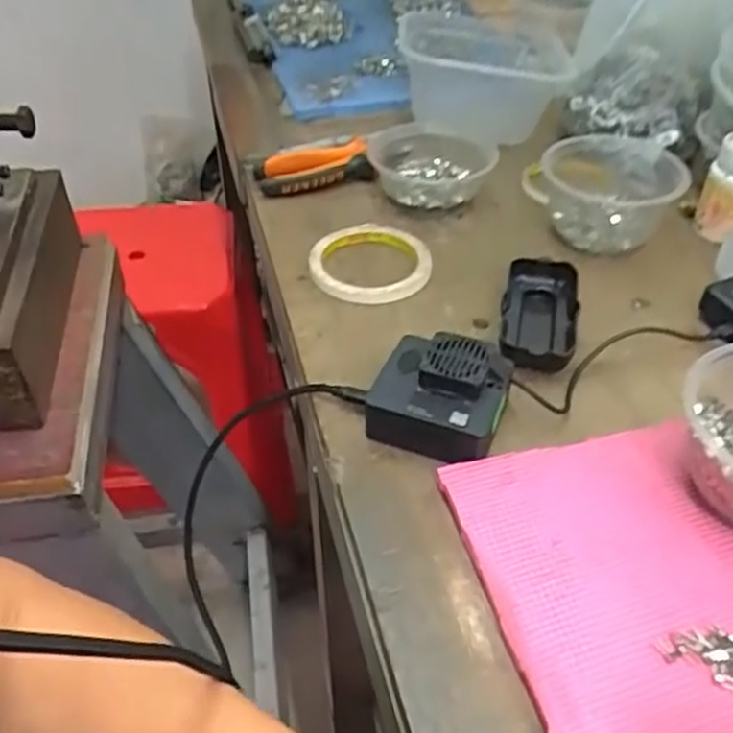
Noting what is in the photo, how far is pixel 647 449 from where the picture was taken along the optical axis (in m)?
0.449

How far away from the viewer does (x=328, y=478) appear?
0.464m

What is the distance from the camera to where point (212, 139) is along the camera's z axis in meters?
1.480

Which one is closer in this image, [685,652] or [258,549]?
[685,652]

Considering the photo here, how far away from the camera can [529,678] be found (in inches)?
13.72

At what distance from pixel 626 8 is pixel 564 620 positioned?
576 millimetres

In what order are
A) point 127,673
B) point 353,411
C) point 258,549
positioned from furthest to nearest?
point 258,549, point 353,411, point 127,673

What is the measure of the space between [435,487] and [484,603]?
76 mm

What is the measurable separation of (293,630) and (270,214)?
2.264ft

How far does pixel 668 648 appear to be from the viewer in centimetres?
35.8

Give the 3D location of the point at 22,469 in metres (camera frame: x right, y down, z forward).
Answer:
(-0.231, 0.069, 0.500)

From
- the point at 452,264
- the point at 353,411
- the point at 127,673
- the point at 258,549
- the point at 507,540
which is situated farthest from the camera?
the point at 258,549

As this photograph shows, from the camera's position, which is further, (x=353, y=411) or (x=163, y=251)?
(x=163, y=251)

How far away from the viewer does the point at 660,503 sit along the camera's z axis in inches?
16.75

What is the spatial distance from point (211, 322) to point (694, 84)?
0.662 m

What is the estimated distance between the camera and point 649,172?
2.312ft

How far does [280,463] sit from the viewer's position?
1353 millimetres

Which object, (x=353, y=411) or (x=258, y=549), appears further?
(x=258, y=549)

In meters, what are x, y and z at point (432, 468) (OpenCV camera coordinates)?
(0.040, 0.062, 0.449)

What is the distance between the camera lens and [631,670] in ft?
1.152

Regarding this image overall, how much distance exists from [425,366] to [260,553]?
633mm

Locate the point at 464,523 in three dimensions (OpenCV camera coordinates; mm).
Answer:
(55, 88, 415)

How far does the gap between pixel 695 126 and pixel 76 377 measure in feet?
1.936
